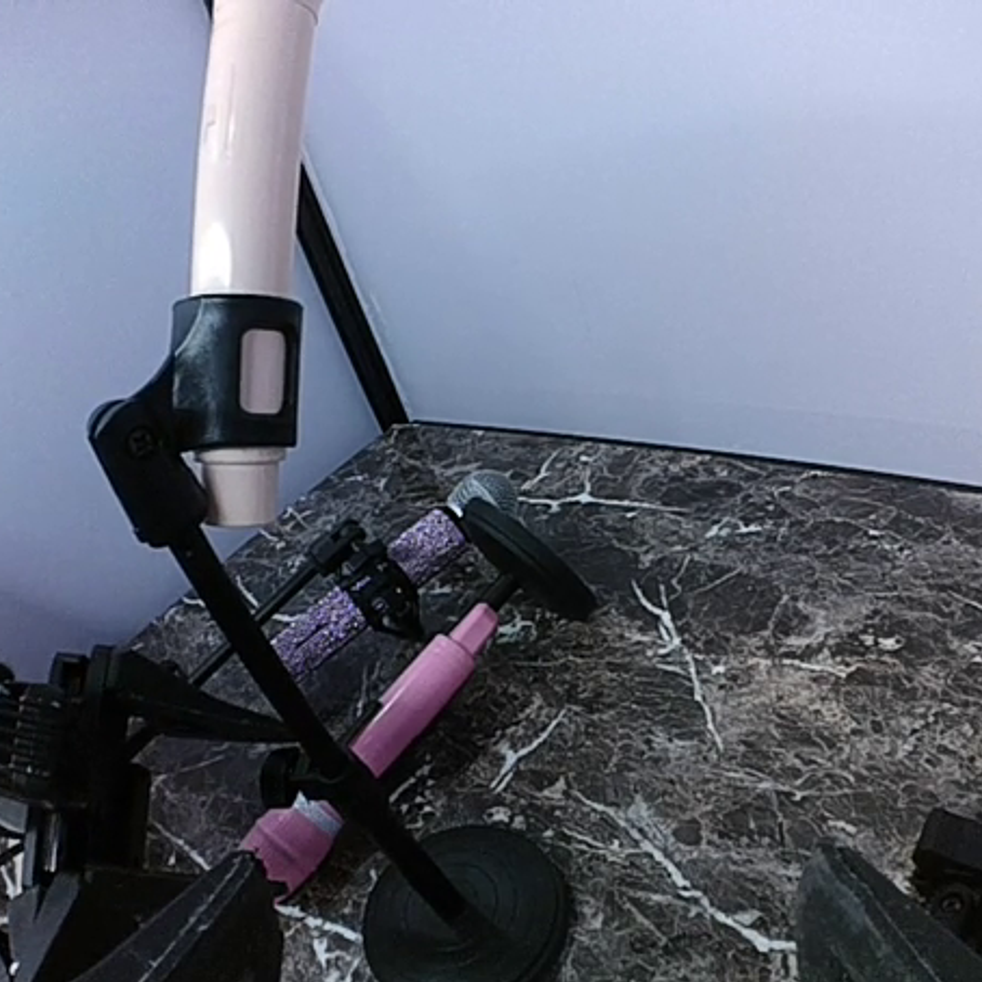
| in-plane offset from the gripper axis to the clip near (221, 390) | left by 9.2 cm and up by 3.5 cm |
| the clip near (221, 390) offset from the gripper tips along pointing direction | 13.4 cm |
